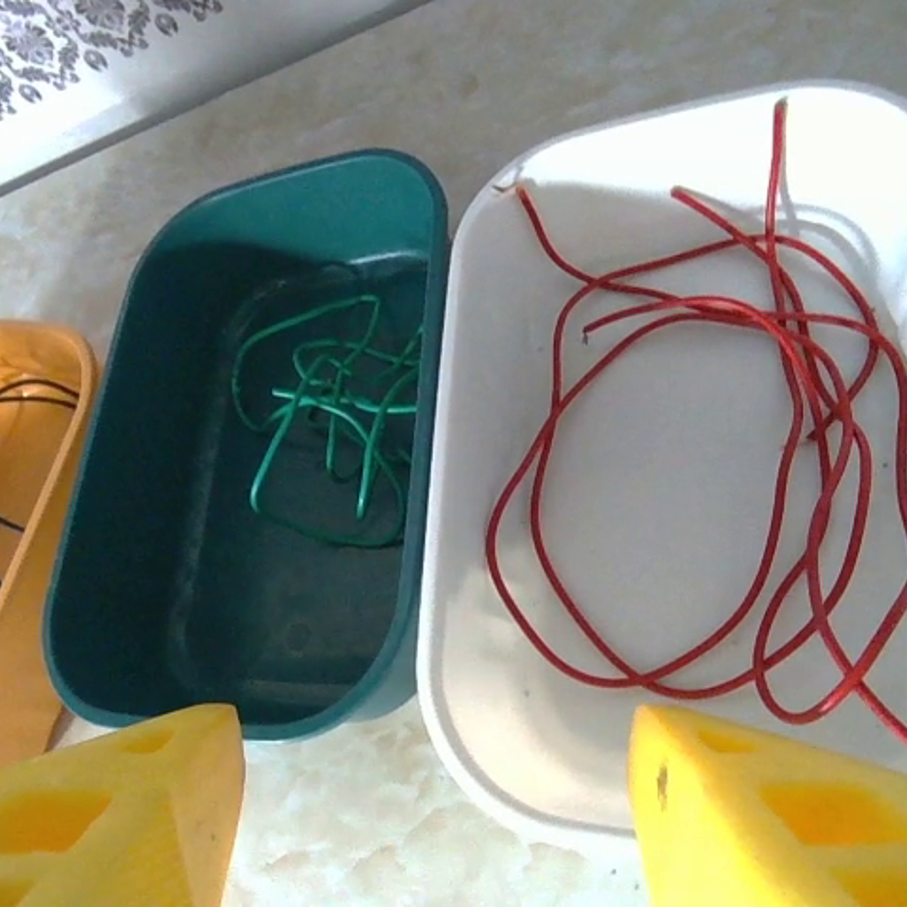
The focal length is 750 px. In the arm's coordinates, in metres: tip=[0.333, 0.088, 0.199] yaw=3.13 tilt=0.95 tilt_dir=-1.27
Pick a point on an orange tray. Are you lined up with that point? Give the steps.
Orange tray: pixel (6, 652)
Where the gripper would land, going straight down: (656, 780)
Error right in the image ≈ -0.253 m
Error up in the image ≈ 0.053 m
Image right, in the arm's axes = (cos(yaw), sin(yaw)) = (cos(3.13), sin(3.13)) = (-1.000, 0.012)
Image up, in the arm's axes = (-sin(yaw), cos(yaw)) = (-0.012, -1.000)
Move = error right × image right + error up × image up = -0.253 × (-1.000, 0.012) + 0.053 × (-0.012, -1.000) = (0.252, -0.056) m
Target = tip + move = (0.333, 0.088) + (0.252, -0.056) = (0.585, 0.032) m
Distance to move = √(0.252² + (-0.056)²) = 0.258 m
Lined up (within 0.02 m)? 0.258 ≥ 0.02, so no
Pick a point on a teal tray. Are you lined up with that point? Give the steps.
Teal tray: pixel (129, 624)
Where the gripper would land, going straight down: (656, 780)
Error right in the image ≈ -0.212 m
Error up in the image ≈ 0.067 m
Image right, in the arm's axes = (cos(yaw), sin(yaw)) = (cos(3.13), sin(3.13)) = (-1.000, 0.012)
Image up, in the arm's axes = (-sin(yaw), cos(yaw)) = (-0.012, -1.000)
Move = error right × image right + error up × image up = -0.212 × (-1.000, 0.012) + 0.067 × (-0.012, -1.000) = (0.211, -0.070) m
Target = tip + move = (0.333, 0.088) + (0.211, -0.070) = (0.544, 0.018) m
Distance to move = √(0.211² + (-0.070)²) = 0.222 m
Lined up (within 0.02 m)? 0.222 ≥ 0.02, so no
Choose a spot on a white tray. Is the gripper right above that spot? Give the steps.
White tray: pixel (469, 737)
Where the gripper would land, going straight down: (656, 780)
Error right in the image ≈ -0.046 m
Error up in the image ≈ 0.011 m
Image right, in the arm's axes = (cos(yaw), sin(yaw)) = (cos(3.13), sin(3.13)) = (-1.000, 0.012)
Image up, in the arm's axes = (-sin(yaw), cos(yaw)) = (-0.012, -1.000)
Move = error right × image right + error up × image up = -0.046 × (-1.000, 0.012) + 0.011 × (-0.012, -1.000) = (0.046, -0.012) m
Target = tip + move = (0.333, 0.088) + (0.046, -0.012) = (0.379, 0.076) m
Distance to move = √(0.046² + (-0.012)²) = 0.048 m
Lined up (within 0.02 m)? 0.048 ≥ 0.02, so no
